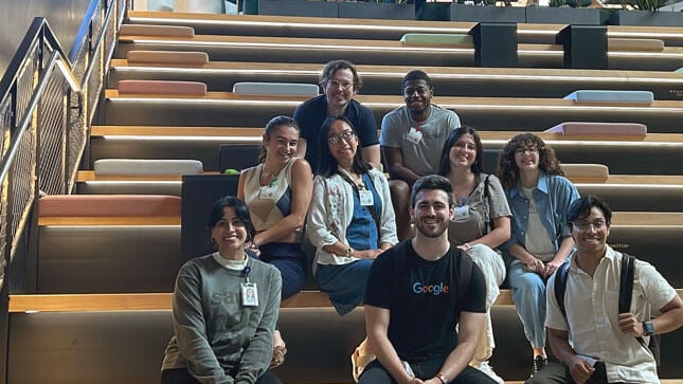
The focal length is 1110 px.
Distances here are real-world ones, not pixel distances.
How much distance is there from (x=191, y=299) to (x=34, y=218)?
53.2 inches

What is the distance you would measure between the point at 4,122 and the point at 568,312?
81.5 inches

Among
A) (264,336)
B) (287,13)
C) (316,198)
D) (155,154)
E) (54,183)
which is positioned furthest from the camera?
(287,13)

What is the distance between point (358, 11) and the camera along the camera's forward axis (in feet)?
27.6

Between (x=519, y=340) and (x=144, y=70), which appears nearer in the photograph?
(x=519, y=340)

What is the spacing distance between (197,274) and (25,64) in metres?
1.38

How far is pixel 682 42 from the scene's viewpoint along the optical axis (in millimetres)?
8156

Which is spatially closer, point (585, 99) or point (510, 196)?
point (510, 196)

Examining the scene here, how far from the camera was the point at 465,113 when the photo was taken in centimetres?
656

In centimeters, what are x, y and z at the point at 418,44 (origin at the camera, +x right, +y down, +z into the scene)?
(53, -101, 760)

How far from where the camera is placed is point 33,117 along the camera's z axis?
14.7ft

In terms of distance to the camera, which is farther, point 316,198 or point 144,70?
point 144,70

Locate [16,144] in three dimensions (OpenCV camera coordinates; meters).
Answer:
(-1.11, -0.17, 3.91)

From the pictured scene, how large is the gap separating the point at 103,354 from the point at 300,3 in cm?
489

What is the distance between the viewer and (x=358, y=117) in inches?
181

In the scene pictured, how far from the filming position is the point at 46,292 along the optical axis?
4.51 m

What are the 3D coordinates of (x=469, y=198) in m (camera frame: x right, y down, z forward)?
(0.49, 0.02, 4.27)

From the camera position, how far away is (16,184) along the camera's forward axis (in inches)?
163

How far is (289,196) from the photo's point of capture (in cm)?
412

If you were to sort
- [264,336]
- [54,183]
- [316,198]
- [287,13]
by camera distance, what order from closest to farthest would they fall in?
[264,336], [316,198], [54,183], [287,13]

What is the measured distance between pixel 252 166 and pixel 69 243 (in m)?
0.80

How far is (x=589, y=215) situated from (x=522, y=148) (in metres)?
0.79

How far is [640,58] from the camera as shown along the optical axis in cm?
770
